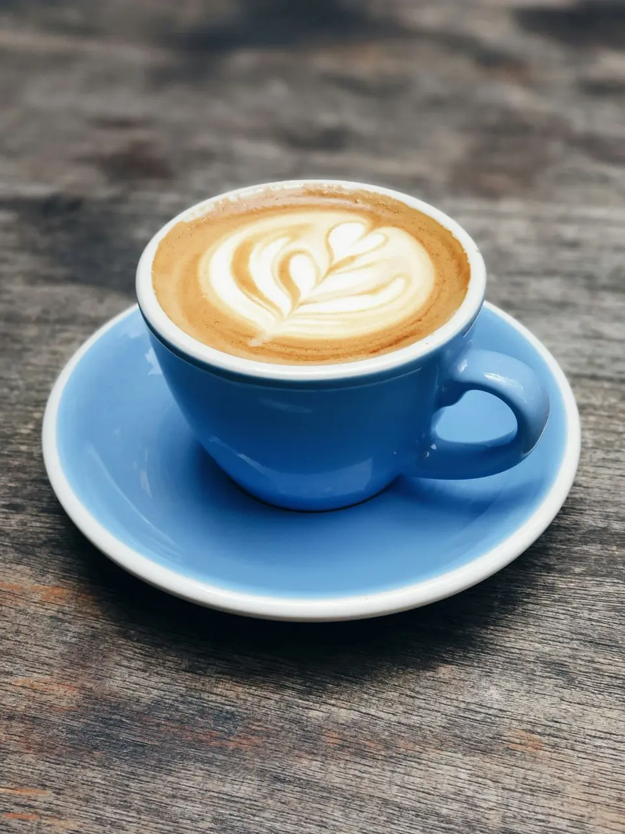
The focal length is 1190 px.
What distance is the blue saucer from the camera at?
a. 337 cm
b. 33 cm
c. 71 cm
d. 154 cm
b.
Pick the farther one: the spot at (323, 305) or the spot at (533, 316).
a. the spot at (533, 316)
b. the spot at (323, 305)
a.
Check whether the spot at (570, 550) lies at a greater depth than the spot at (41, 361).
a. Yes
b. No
b.
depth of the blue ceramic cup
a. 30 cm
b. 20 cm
a.
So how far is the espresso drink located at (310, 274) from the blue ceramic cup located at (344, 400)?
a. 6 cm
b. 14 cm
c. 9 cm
a.
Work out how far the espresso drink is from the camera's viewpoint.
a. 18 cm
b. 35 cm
b.
